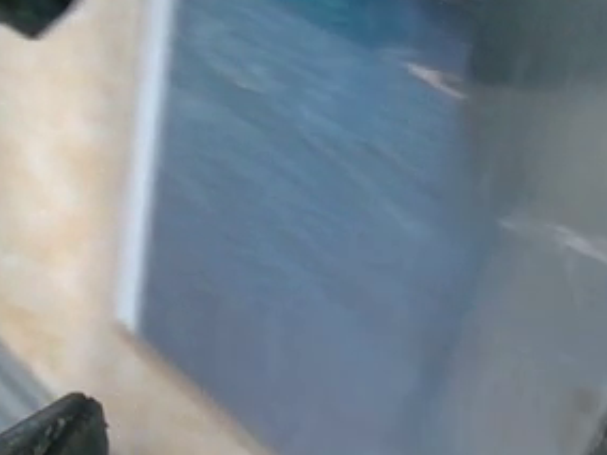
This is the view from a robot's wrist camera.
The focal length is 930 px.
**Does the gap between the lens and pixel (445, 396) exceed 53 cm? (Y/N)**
N.

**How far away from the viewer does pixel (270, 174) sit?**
33.2 cm.

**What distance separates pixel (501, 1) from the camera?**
24.7 cm.

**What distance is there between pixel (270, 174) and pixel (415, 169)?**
6.9 cm.

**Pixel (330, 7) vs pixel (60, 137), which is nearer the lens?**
Pixel (330, 7).

